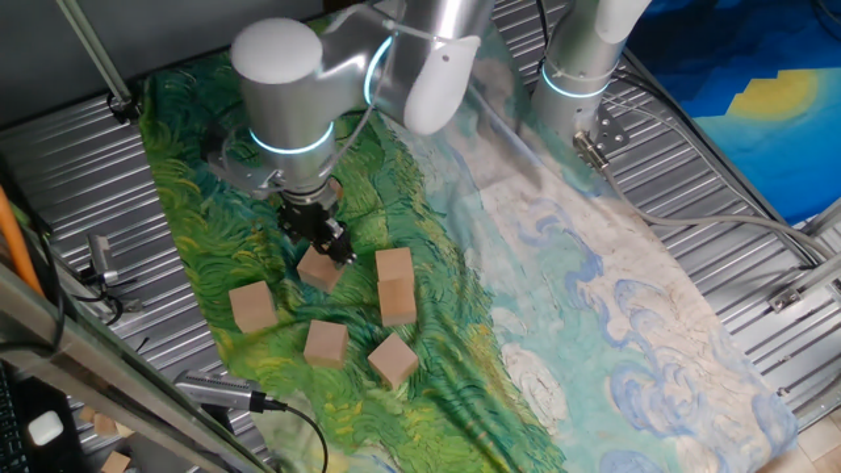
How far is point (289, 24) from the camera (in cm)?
60.7
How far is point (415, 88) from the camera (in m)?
0.66
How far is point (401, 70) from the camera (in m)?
0.67
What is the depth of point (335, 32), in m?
0.66
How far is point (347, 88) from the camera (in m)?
0.69
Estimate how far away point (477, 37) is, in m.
0.66
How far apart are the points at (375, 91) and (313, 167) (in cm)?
13.2
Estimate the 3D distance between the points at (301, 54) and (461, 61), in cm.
17.4
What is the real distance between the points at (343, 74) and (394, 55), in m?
0.06
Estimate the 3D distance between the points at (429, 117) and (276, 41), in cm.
18.3
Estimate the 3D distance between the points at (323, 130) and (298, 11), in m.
0.15
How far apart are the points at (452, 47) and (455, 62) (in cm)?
1.7
